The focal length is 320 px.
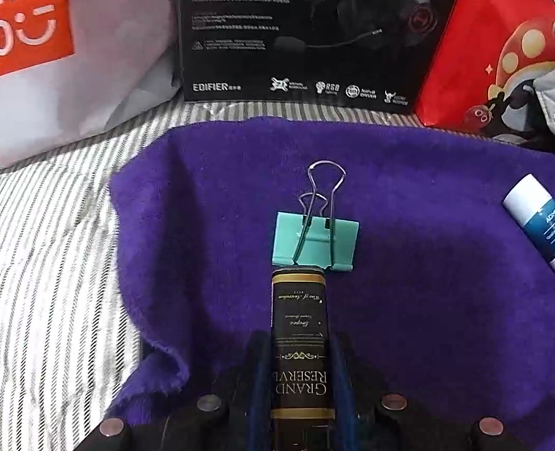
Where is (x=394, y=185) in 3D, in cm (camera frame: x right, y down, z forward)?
(7.8, -2.8, 20.7)

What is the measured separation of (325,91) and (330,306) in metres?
0.19

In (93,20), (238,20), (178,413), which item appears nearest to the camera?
(178,413)

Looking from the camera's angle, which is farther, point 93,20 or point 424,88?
point 424,88

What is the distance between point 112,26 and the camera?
0.525 feet

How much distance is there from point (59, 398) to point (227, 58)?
255 mm

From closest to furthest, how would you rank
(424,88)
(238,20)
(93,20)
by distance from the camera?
(93,20) → (238,20) → (424,88)

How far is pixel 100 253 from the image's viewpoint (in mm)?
170

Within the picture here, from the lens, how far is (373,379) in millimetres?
82

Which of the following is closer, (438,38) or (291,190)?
(291,190)

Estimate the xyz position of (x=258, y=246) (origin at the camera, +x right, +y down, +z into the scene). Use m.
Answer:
(-0.010, 0.011, 0.170)

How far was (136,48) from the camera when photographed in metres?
0.19

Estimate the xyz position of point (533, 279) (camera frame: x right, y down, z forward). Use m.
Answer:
(0.180, 0.033, 0.173)

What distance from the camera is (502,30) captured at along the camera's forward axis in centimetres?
18.2

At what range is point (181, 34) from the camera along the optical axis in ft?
0.68

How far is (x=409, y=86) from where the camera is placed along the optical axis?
258mm

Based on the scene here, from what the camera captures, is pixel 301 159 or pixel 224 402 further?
pixel 301 159

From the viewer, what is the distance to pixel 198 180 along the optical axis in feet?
0.59

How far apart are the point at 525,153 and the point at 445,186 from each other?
0.318 feet

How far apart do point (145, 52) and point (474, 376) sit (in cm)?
29.9

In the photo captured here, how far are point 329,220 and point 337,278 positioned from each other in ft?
0.10

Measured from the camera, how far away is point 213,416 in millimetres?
68
